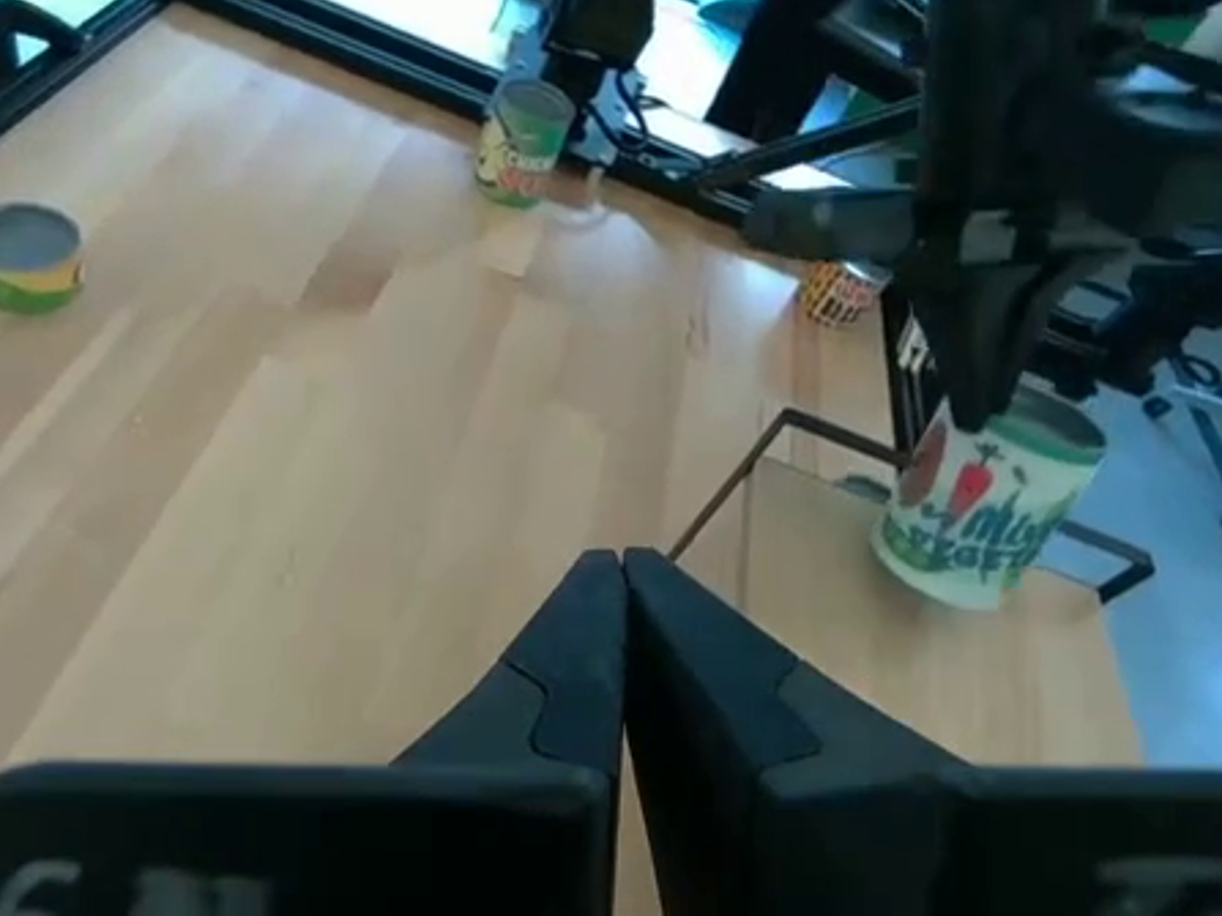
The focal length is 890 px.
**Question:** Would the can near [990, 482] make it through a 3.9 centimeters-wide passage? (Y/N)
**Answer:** N.

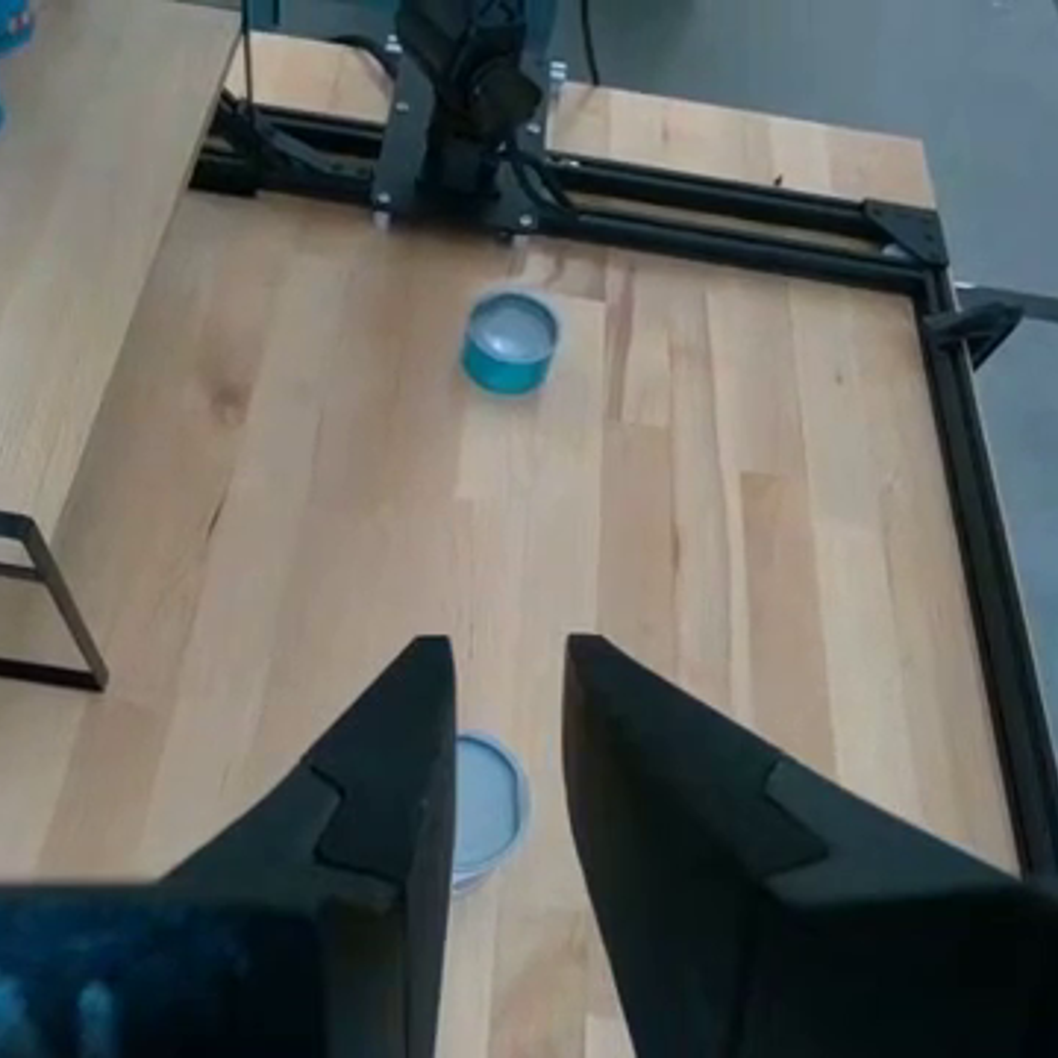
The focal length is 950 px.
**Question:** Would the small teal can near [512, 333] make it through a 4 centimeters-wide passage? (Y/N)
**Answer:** N.

